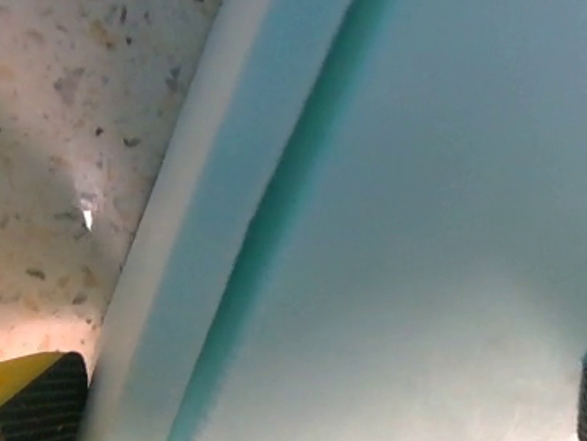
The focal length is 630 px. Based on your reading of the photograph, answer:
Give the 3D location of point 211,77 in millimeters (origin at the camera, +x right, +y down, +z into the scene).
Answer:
(-11, -19, 84)

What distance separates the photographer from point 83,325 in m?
0.111

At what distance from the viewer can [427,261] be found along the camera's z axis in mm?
93

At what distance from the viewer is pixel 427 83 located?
0.082 m

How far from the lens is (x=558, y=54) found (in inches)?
3.32

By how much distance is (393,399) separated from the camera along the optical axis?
4.04 inches

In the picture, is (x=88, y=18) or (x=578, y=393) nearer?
(x=88, y=18)

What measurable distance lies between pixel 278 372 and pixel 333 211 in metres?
0.026

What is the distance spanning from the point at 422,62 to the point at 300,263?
3.2cm

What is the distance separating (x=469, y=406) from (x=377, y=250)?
0.120 feet

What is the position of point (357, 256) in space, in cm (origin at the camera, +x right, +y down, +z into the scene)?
(0.9, 0.5, 9.0)

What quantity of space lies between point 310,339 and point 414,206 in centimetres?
2.4

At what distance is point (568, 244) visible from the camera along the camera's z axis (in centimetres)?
9.8

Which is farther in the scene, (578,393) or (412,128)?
(578,393)

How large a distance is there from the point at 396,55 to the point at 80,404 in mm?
68

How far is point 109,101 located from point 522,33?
0.059 metres

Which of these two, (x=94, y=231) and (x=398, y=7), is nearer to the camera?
(x=398, y=7)

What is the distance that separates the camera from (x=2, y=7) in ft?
0.270

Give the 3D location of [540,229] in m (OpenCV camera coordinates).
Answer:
(0.038, 0.001, 0.095)

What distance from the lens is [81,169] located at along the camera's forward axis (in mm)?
96

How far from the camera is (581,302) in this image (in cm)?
10.3
